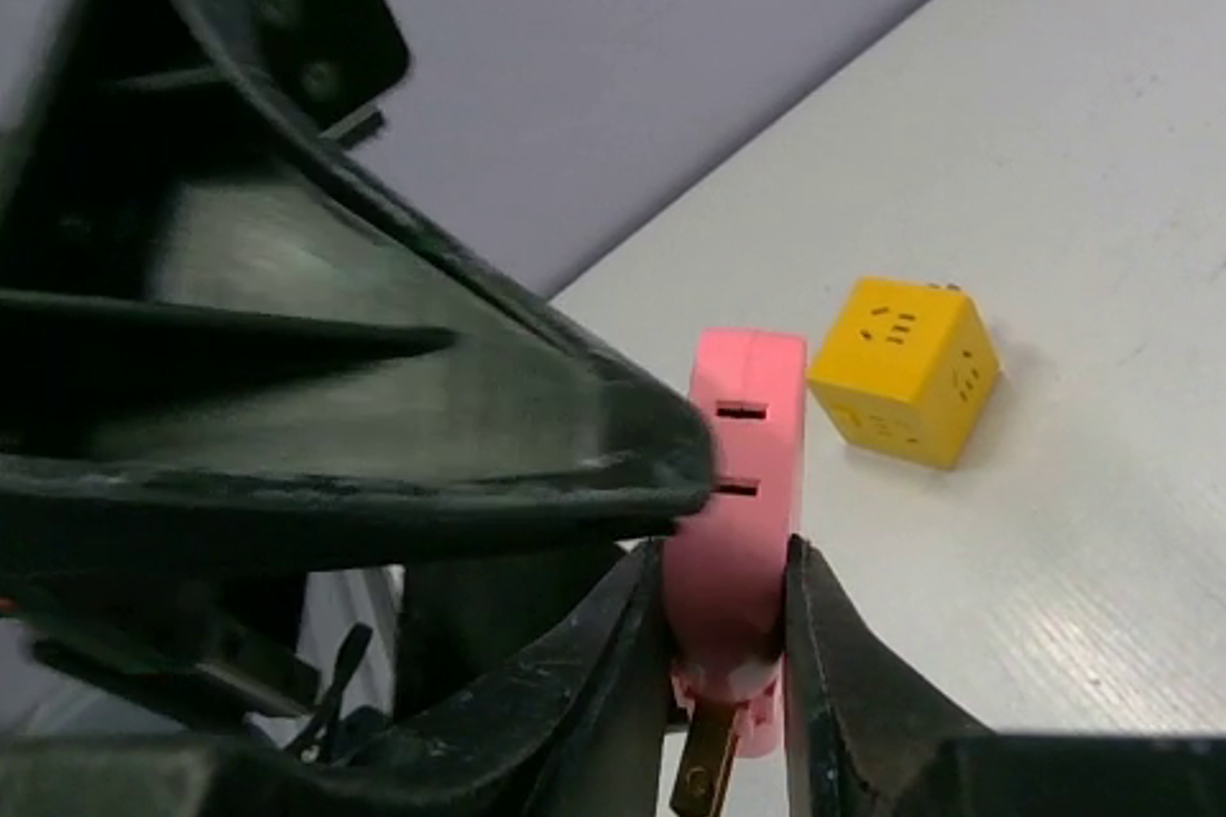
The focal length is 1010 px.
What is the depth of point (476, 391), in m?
0.114
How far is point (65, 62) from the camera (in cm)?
12.5
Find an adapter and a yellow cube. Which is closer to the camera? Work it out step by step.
Adapter: pixel (741, 476), depth ≈ 13.7 cm
Yellow cube: pixel (902, 368), depth ≈ 42.6 cm
Depths: 13.7 < 42.6
Closer: adapter
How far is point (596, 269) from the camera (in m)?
0.654
